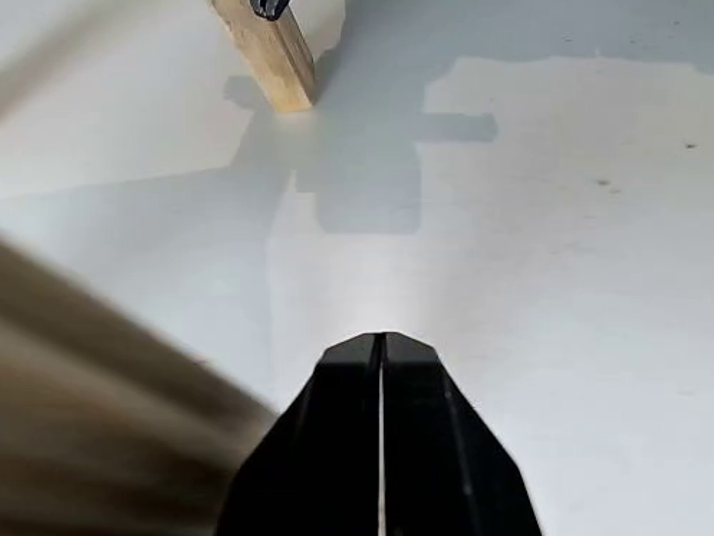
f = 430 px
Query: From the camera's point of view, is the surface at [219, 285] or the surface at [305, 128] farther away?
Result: The surface at [305, 128]
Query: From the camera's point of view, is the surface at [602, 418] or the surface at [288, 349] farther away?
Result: The surface at [288, 349]
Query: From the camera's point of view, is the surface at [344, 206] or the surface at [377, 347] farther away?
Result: The surface at [344, 206]
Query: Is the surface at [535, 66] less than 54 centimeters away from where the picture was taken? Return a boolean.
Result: True
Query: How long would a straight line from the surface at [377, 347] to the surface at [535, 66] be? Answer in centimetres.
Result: 19.5 centimeters
